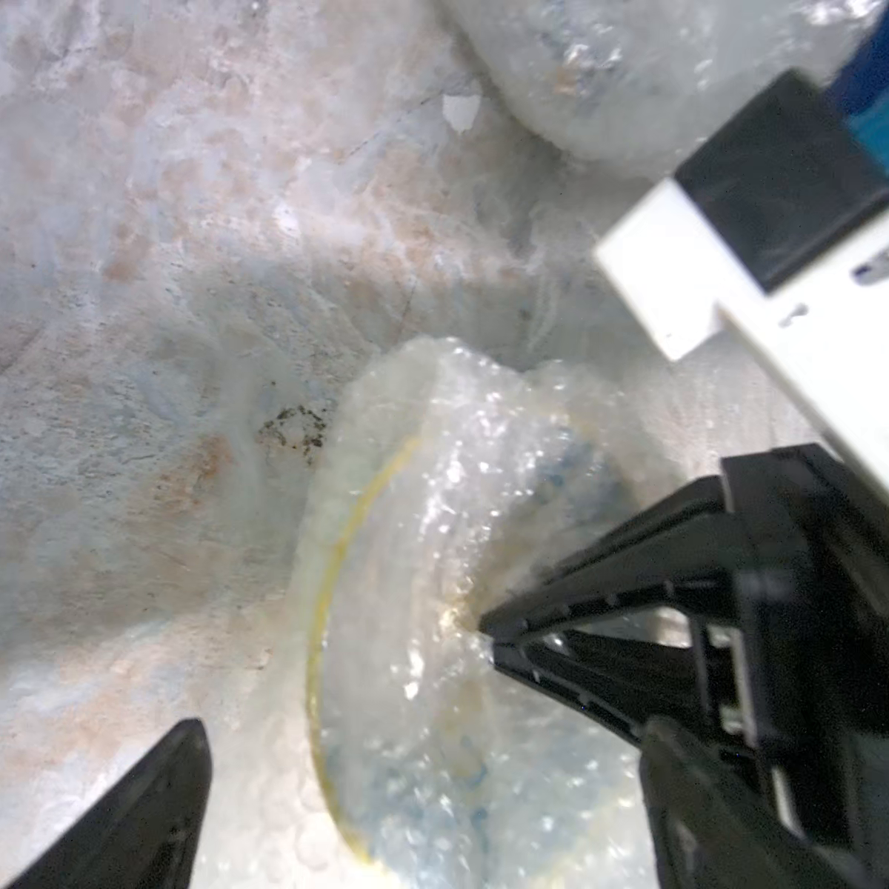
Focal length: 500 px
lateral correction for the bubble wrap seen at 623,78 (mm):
60 right
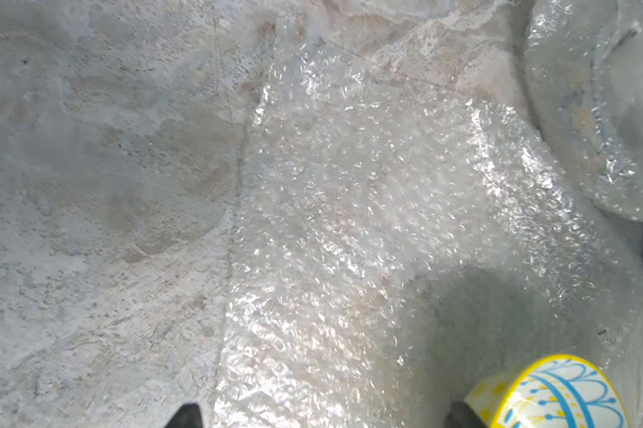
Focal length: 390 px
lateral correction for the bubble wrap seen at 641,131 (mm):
194 right
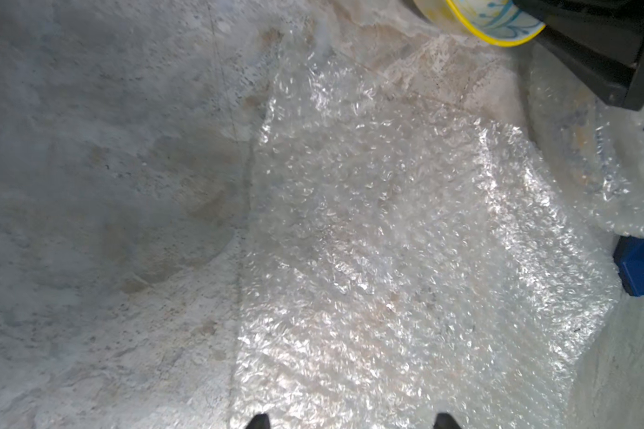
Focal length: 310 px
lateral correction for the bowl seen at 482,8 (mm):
87 right
